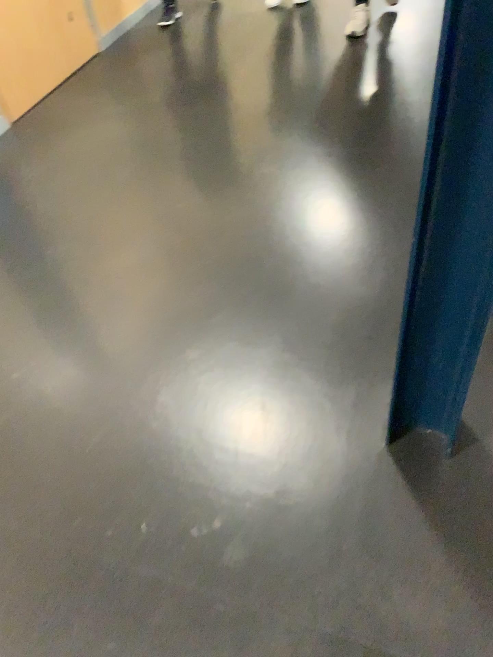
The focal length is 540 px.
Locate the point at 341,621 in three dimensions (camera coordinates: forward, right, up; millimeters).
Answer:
(1144, 202, -629)

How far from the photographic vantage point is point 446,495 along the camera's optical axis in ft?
4.25

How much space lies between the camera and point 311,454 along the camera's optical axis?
1.42m

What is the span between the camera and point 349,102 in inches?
109

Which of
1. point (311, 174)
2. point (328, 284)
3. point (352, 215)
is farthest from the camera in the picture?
point (311, 174)

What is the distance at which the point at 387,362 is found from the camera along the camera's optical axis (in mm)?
1610

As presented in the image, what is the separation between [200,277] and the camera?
77.1 inches

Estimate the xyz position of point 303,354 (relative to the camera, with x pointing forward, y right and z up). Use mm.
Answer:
(1659, 176, -99)

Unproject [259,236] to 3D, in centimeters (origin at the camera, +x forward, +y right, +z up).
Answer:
(209, 5, 33)

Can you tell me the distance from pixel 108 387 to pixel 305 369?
1.97 ft

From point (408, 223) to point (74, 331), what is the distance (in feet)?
4.19

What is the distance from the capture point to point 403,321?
113cm

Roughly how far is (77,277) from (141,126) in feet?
3.87

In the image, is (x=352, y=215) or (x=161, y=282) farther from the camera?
(x=352, y=215)

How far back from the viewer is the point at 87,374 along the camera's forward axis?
1696 mm

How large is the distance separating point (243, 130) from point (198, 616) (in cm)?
218

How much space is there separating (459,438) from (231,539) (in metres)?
0.61

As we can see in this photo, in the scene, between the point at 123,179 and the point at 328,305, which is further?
the point at 123,179

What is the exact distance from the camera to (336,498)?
1.33 metres

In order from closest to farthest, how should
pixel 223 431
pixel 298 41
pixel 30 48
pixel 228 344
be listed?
pixel 223 431 < pixel 228 344 < pixel 30 48 < pixel 298 41

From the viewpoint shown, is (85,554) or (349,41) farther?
(349,41)

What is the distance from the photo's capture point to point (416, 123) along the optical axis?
2.60 m

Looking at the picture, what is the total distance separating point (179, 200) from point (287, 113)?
860mm
